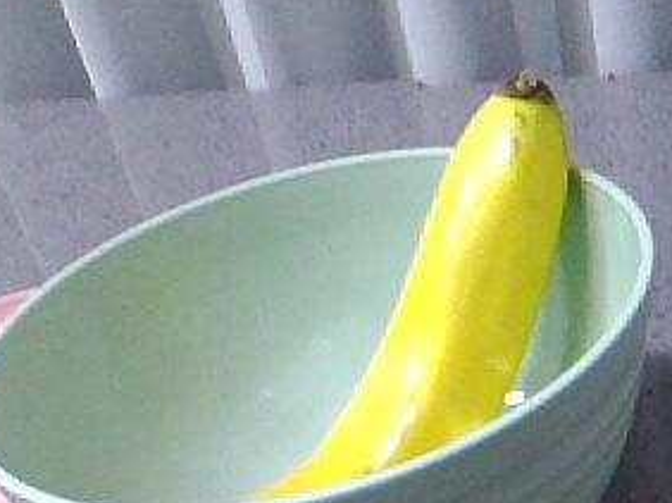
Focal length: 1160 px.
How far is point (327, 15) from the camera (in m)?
0.81
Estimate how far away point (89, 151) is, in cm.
81.3
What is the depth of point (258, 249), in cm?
42.1
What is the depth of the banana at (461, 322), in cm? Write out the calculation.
Physical span ≈ 4.4 cm
Edge pixels: (403, 290), (523, 358)
Span in the image = √((523 - 403)² + (358 - 290)²) = 138 px
Distance = focal length × physical span / span in the image = 1160 × 4.4 / 138 = 37.0 cm
